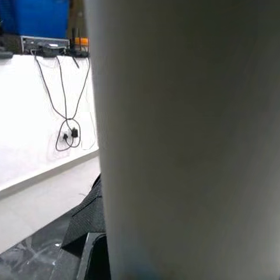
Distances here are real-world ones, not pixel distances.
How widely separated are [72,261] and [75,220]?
1.4cm

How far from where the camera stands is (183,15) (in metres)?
0.045

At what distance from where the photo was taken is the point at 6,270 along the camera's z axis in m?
0.319

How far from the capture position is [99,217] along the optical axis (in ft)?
0.245

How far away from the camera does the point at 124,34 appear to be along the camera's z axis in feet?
0.152

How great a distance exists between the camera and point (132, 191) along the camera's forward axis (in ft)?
0.178

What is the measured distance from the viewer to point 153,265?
6.0 cm

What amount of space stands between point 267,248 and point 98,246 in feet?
0.147

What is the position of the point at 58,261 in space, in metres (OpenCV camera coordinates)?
(-0.022, 0.033, 0.065)

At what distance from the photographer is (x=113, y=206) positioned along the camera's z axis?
2.34 inches

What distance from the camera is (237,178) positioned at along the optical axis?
0.050m

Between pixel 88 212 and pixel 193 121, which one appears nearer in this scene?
pixel 193 121

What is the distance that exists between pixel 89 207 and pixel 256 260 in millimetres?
52

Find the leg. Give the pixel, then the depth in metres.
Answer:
[204,133], 0.049 metres

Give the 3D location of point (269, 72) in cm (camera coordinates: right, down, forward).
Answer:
(2.6, -1.3, 4.5)

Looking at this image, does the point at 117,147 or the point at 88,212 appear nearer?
the point at 117,147
